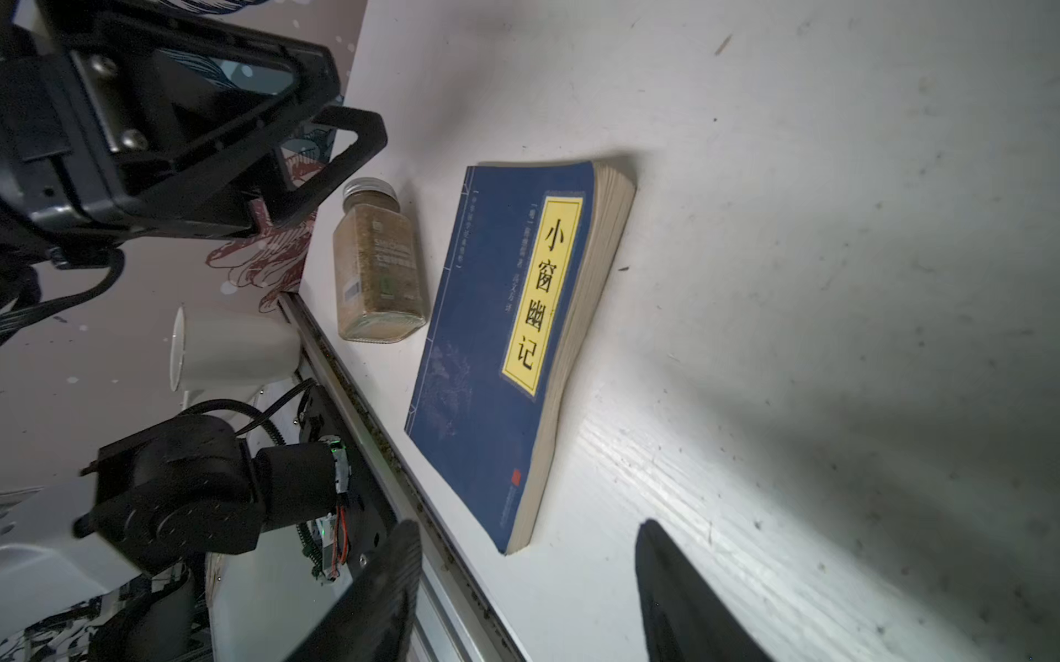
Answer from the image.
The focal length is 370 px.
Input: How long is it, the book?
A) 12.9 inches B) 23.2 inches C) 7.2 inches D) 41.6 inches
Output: C)
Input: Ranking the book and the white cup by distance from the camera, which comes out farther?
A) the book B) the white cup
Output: B)
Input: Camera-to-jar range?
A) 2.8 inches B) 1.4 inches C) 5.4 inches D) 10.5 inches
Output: D)
